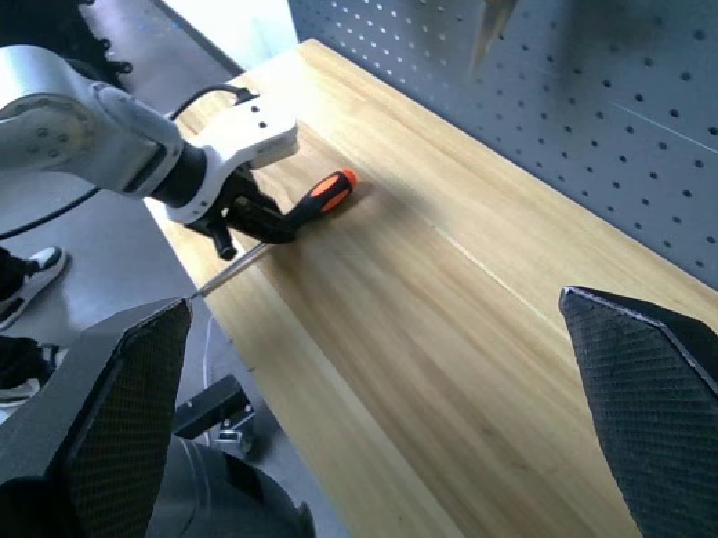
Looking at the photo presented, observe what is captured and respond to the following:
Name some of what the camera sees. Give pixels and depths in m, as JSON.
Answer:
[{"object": "metal shaft", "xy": [227, 273], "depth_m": 0.482}]

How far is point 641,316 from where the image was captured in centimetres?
8.2

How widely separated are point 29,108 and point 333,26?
1.494 feet

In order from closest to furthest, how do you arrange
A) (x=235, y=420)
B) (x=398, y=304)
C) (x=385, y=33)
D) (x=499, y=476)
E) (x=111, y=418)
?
(x=111, y=418) < (x=499, y=476) < (x=398, y=304) < (x=385, y=33) < (x=235, y=420)

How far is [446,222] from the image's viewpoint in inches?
18.40

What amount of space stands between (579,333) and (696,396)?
0.032 metres

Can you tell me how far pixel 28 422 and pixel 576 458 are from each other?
0.331 meters

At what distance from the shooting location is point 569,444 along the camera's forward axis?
335mm

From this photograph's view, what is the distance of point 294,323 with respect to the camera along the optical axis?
435 mm

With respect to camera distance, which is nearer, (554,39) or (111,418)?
(111,418)

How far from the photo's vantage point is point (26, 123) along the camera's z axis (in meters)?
0.283

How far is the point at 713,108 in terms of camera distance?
310mm

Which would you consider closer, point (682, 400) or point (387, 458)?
point (682, 400)

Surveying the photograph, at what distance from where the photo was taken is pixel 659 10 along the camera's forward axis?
0.990 ft

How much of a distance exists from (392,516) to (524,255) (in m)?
0.219

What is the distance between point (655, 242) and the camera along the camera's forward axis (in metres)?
0.408

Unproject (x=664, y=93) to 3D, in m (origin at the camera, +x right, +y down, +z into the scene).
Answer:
(0.181, -0.105, 0.330)

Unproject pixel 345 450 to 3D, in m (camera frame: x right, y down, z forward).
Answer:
(-0.009, 0.122, 0.361)
